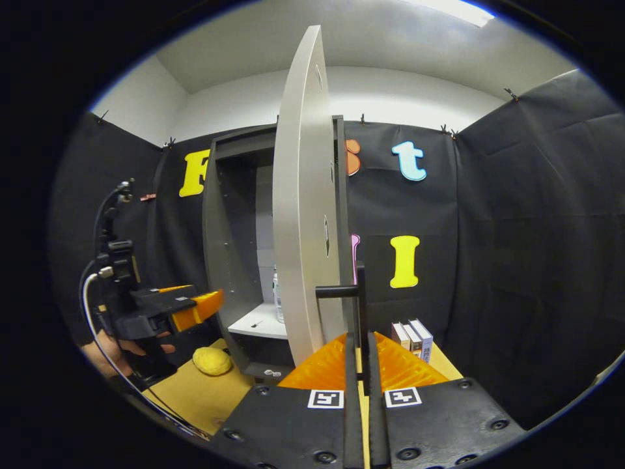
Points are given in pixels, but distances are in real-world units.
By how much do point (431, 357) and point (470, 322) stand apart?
0.27m

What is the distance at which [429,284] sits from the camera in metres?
0.60

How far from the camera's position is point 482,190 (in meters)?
0.46

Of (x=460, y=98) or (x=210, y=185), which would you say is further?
(x=460, y=98)

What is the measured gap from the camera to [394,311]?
0.61 metres

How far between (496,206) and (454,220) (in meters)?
0.20

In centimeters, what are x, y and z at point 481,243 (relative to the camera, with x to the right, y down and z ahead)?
(49.7, 2.7, 46.9)

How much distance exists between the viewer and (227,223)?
0.35 meters

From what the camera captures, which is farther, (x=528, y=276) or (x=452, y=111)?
(x=452, y=111)

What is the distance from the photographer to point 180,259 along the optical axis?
60.6 cm

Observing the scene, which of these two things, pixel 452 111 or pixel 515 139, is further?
pixel 452 111

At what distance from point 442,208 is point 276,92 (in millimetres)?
984

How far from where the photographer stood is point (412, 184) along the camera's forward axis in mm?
608

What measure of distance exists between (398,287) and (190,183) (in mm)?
796

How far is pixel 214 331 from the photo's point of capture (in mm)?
610

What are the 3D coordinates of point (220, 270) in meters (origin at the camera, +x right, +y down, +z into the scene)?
(-0.159, 0.067, 0.325)

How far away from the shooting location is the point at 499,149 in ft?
1.12
